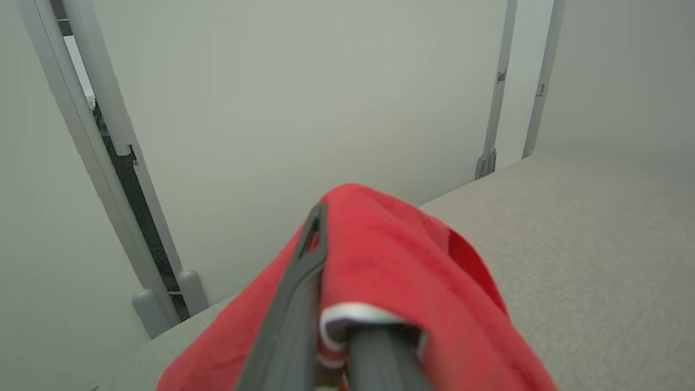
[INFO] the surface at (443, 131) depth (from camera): 915 millimeters
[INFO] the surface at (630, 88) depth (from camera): 761 millimeters
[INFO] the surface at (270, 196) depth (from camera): 628 millimeters
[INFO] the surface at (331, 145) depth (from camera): 676 millimeters
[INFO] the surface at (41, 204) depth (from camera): 395 millimeters
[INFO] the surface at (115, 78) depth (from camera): 401 millimeters
